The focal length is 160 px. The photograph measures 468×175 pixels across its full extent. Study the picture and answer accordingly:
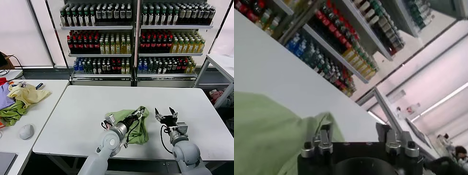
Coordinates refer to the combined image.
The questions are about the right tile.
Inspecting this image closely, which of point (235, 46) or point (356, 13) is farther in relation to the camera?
point (356, 13)

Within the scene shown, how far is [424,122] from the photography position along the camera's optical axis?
3615 millimetres

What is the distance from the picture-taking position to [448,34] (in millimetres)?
2448

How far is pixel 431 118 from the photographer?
3576 millimetres

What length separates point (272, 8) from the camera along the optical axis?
1.255m

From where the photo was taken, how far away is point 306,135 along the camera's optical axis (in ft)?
0.922

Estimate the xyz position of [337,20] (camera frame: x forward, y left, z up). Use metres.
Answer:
(1.287, 0.114, 0.546)

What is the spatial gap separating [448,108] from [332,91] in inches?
146.89

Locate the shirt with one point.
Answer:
(245, 133)

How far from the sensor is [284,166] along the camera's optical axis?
207 mm

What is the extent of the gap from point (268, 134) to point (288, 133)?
0.122ft

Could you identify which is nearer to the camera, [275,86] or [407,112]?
[275,86]

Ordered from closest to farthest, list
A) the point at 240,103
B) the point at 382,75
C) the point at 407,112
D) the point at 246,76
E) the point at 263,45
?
the point at 240,103 < the point at 246,76 < the point at 263,45 < the point at 407,112 < the point at 382,75

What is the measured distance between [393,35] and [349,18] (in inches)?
18.54

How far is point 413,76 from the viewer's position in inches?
107.74

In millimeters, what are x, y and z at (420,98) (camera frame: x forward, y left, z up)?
(3143, -1380, -212)

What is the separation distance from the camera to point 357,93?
188.4cm

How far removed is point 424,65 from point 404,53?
1.243m
